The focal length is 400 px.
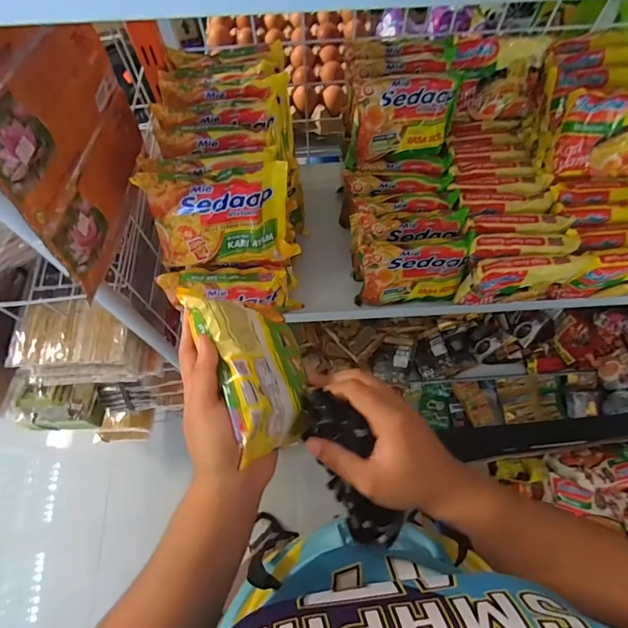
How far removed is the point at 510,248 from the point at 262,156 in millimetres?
308

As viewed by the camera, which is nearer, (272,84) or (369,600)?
(369,600)

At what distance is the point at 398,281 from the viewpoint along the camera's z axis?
520mm

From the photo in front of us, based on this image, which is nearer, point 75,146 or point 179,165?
point 75,146

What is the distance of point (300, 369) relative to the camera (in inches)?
14.24

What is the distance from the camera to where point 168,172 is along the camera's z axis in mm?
431

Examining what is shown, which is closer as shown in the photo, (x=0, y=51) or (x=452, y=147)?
(x=0, y=51)

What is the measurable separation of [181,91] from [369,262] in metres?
0.306

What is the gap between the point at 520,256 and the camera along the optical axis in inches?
18.84

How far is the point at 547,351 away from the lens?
883 mm

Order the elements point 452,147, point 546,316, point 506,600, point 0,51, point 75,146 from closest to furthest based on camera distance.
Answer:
point 506,600
point 0,51
point 75,146
point 452,147
point 546,316

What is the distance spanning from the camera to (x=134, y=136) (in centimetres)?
51.2

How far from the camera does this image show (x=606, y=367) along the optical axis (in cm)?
87.0

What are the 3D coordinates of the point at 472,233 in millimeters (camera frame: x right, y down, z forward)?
(190, -96, 485)

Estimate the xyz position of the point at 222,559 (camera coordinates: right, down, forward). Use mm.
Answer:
(-67, 181, 298)

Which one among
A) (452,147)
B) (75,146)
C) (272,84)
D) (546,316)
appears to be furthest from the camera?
(546,316)

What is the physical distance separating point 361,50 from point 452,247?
0.914ft

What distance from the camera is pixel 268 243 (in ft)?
1.504

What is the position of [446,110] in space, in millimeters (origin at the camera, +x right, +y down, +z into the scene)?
(167, -257, 509)

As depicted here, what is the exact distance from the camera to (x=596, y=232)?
0.491 metres

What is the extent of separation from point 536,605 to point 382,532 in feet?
0.375

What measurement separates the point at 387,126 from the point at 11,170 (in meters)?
0.395

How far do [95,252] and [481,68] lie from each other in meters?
0.521
